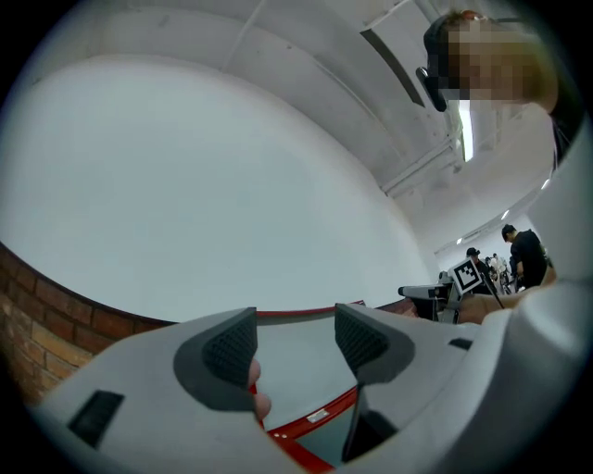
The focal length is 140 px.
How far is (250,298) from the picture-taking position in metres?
0.247

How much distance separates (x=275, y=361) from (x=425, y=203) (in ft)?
13.544

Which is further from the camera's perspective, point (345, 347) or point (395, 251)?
point (395, 251)

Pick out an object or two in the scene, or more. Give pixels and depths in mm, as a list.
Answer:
- raised lid (297, 366): 195 mm

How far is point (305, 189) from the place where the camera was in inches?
20.35

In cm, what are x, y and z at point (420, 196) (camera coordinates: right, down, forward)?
(274.5, -90.5, 244.8)

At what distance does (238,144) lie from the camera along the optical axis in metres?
0.404

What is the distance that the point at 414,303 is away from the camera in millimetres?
241

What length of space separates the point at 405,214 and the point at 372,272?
10.241ft

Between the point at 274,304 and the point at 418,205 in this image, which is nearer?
the point at 274,304

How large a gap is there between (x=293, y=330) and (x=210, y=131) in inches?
23.88

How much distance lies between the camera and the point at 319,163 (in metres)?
0.731

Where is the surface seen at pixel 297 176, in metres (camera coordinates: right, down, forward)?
(0.005, -0.243, 0.529)

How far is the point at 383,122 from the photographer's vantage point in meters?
1.350

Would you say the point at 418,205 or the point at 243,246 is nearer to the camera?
the point at 243,246

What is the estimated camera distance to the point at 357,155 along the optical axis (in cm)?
166.4

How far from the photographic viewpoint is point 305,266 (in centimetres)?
36.1

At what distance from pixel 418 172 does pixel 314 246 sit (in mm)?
2196
